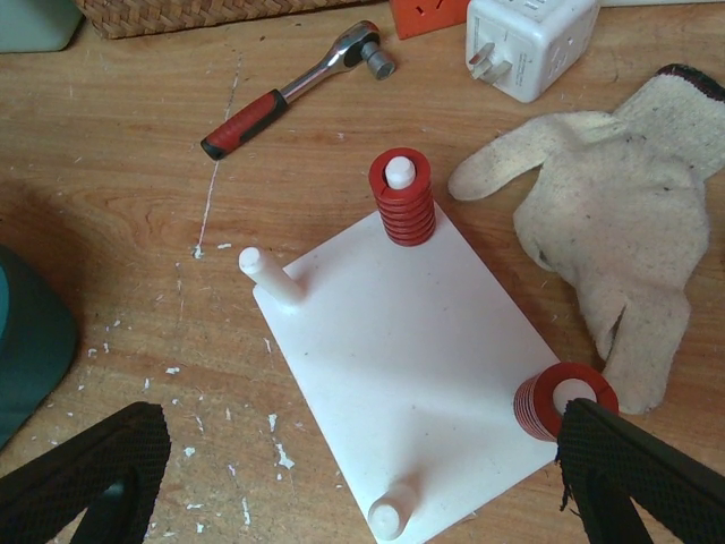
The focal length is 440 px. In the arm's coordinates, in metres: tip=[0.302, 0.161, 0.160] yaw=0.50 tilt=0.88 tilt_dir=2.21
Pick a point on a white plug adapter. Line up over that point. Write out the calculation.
White plug adapter: at (530, 40)
Where the gripper would land: (412, 441)
Error right in the image: about 0.077 m
Error up in the image: about 0.206 m
Image right, in the arm's axes = (cos(yaw), sin(yaw)) = (cos(0.50), sin(0.50)) = (0.878, 0.479)
Image up, in the arm's axes = (-sin(yaw), cos(yaw)) = (-0.479, 0.878)
Move = error right * image right + error up * image up = 0.077 * (0.878, 0.479) + 0.206 * (-0.479, 0.878) = (-0.031, 0.218) m
Goal = tip + move = (0.302, 0.161) + (-0.031, 0.218) = (0.271, 0.379) m
Distance to move = sqrt((-0.031)^2 + 0.218^2) = 0.220 m
Lined up already (within 0.02 m)? 0.220 >= 0.02, so no
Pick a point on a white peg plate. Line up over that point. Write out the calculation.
White peg plate: at (397, 340)
Where the gripper would land: (412, 441)
Error right in the image: about -0.007 m
Error up in the image: about 0.050 m
Image right, in the arm's axes = (cos(yaw), sin(yaw)) = (cos(0.50), sin(0.50)) = (0.878, 0.479)
Image up, in the arm's axes = (-sin(yaw), cos(yaw)) = (-0.479, 0.878)
Move = error right * image right + error up * image up = -0.007 * (0.878, 0.479) + 0.050 * (-0.479, 0.878) = (-0.030, 0.041) m
Goal = tip + move = (0.302, 0.161) + (-0.030, 0.041) = (0.272, 0.202) m
Distance to move = sqrt((-0.030)^2 + 0.041^2) = 0.051 m
Lined up already (within 0.02 m)? 0.051 >= 0.02, so no
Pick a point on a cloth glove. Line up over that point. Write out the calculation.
Cloth glove: at (612, 215)
Where the gripper would land: (412, 441)
Error right in the image: about 0.108 m
Error up in the image: about 0.108 m
Image right, in the arm's axes = (cos(yaw), sin(yaw)) = (cos(0.50), sin(0.50)) = (0.878, 0.479)
Image up, in the arm's axes = (-sin(yaw), cos(yaw)) = (-0.479, 0.878)
Move = error right * image right + error up * image up = 0.108 * (0.878, 0.479) + 0.108 * (-0.479, 0.878) = (0.043, 0.147) m
Goal = tip + move = (0.302, 0.161) + (0.043, 0.147) = (0.345, 0.308) m
Distance to move = sqrt(0.043^2 + 0.147^2) = 0.153 m
Lined up already (within 0.02 m)? 0.153 >= 0.02, so no
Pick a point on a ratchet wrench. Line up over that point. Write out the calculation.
Ratchet wrench: at (295, 91)
Where the gripper would land: (412, 441)
Error right in the image: about -0.073 m
Error up in the image: about 0.233 m
Image right, in the arm's axes = (cos(yaw), sin(yaw)) = (cos(0.50), sin(0.50)) = (0.878, 0.479)
Image up, in the arm's axes = (-sin(yaw), cos(yaw)) = (-0.479, 0.878)
Move = error right * image right + error up * image up = -0.073 * (0.878, 0.479) + 0.233 * (-0.479, 0.878) = (-0.176, 0.170) m
Goal = tip + move = (0.302, 0.161) + (-0.176, 0.170) = (0.126, 0.331) m
Distance to move = sqrt((-0.176)^2 + 0.170^2) = 0.245 m
Lined up already (within 0.02 m)? 0.245 >= 0.02, so no
